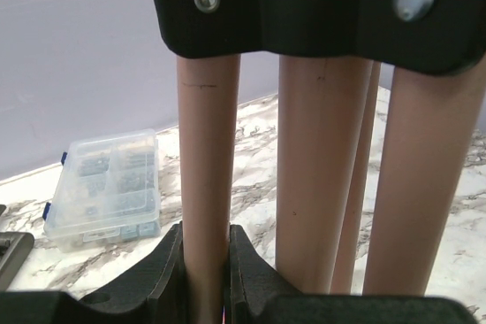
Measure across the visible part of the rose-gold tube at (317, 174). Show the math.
True size ≈ 1.8 cm
Edge pixels: (278, 173), (350, 175)
Size in pixels = √((350 - 278)² + (175 - 173)²) = 72 px
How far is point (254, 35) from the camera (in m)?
0.068
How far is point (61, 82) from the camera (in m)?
0.530
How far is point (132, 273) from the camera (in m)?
0.089
